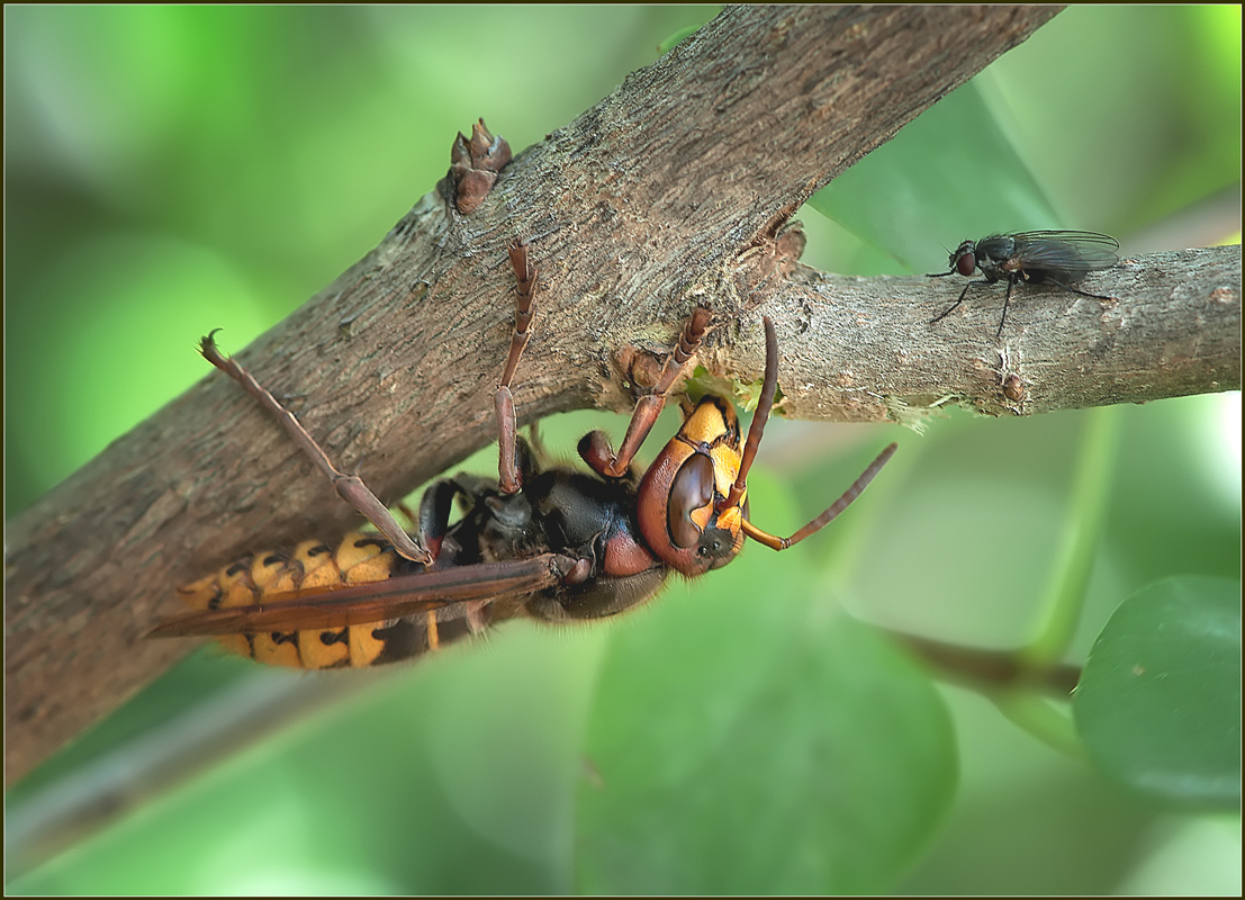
Prompt: Range to the fly at (x=1033, y=261)?
Response: about 5.4 cm

Prompt: Could you figure out which of pixel (x=226, y=244) and pixel (x=850, y=90) is farther away?
Response: pixel (x=226, y=244)

Prompt: I wonder if pixel (x=82, y=178) is further away from the camera than pixel (x=389, y=350). (yes/no)
Response: yes

